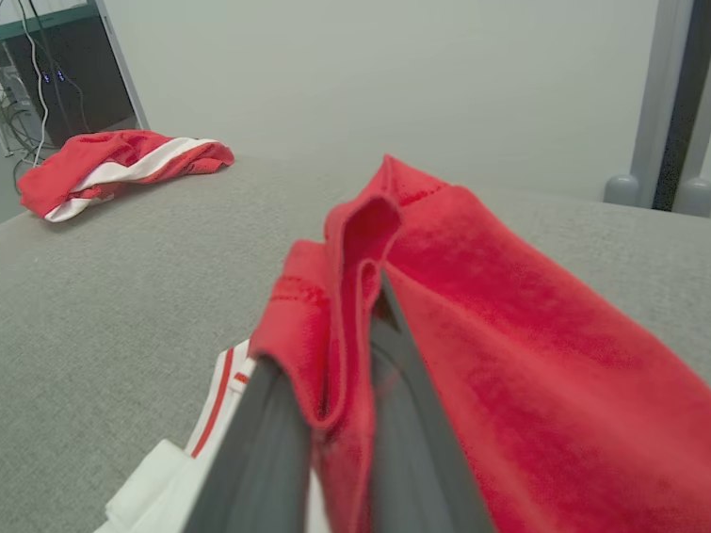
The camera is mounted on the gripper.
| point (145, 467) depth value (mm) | 190 |
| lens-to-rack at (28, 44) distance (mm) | 1768 |
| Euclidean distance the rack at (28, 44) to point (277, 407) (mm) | 2330 |
